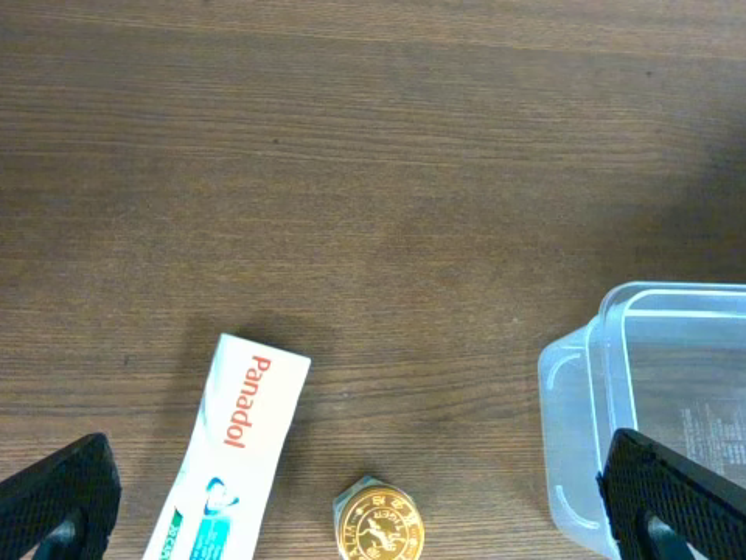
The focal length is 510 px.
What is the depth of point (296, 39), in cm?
37.2
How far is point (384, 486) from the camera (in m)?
0.238
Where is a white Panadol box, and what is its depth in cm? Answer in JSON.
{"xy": [205, 529], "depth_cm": 23.8}
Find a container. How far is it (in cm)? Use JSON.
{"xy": [714, 366], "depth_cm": 32.2}
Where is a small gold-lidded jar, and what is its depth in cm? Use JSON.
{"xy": [375, 514], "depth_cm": 22.9}
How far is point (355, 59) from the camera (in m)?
0.372
